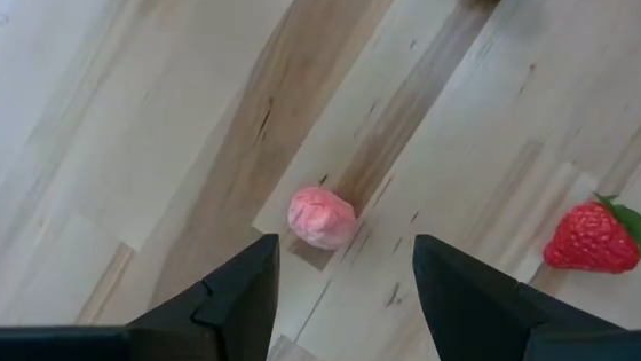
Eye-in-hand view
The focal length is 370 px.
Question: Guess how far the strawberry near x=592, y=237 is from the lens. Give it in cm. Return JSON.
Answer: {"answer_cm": 15.6}

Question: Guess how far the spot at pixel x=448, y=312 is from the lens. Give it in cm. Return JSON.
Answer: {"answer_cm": 8.4}

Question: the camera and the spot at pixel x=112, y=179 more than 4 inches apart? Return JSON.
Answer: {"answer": true}

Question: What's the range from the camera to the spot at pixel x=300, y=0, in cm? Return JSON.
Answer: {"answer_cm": 19.0}

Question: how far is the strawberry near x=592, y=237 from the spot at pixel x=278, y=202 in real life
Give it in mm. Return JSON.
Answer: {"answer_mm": 143}

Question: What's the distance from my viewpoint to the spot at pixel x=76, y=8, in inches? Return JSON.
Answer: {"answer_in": 7.9}

